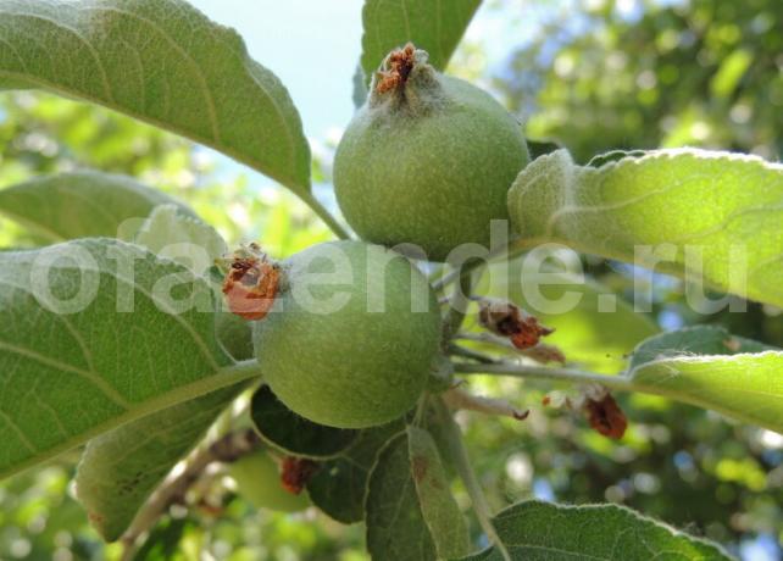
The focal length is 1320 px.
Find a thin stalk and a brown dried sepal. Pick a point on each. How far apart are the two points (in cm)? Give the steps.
Thin stalk: at (547, 375), depth ≈ 18.8 cm
Brown dried sepal: at (251, 284), depth ≈ 16.4 cm
Offset in the image plane ≈ 4.2 cm
Depth offset = 18.8 − 16.4 = 2.4 cm
Straight-line distance = √(offset in the image plane² + depth offset²) = √(4.2² + 2.4²) = 4.8 cm
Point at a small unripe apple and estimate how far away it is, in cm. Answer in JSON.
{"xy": [427, 160], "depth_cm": 16.6}
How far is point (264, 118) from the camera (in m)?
0.187
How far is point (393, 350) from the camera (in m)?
0.160
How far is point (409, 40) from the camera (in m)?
0.197
